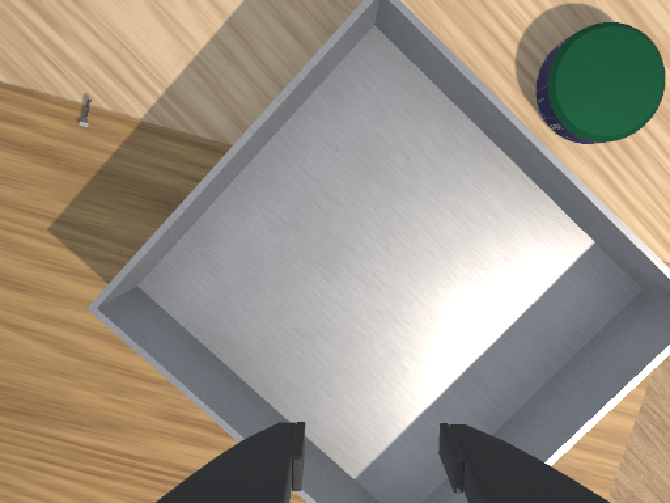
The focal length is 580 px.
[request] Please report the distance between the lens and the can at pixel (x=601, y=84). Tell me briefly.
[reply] Depth: 41.6 cm.
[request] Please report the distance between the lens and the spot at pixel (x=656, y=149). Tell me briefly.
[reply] Depth: 45.6 cm.
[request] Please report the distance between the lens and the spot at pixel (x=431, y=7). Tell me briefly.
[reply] Depth: 44.4 cm.
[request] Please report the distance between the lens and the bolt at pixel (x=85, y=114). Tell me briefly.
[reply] Depth: 45.1 cm.
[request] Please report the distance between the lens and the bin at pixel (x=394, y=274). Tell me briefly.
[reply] Depth: 46.6 cm.
